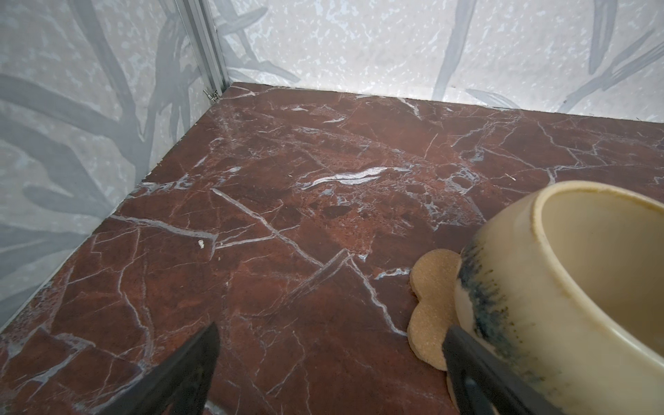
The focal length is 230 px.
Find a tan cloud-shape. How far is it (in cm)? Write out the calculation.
Pixel: (431, 287)
Edge pixels: (430, 365), (436, 249)
Size in pixels = √((436 − 430)² + (365 − 249)²) = 116 px
Real size ≈ 8.0 cm
Distance = focal length × real size ÷ size in pixels = 230 × 8.0 ÷ 116 = 15.9 cm
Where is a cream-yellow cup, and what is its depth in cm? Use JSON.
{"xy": [575, 287], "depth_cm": 8.0}
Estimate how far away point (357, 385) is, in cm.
14.1
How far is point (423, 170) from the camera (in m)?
0.27
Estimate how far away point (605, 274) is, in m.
0.13
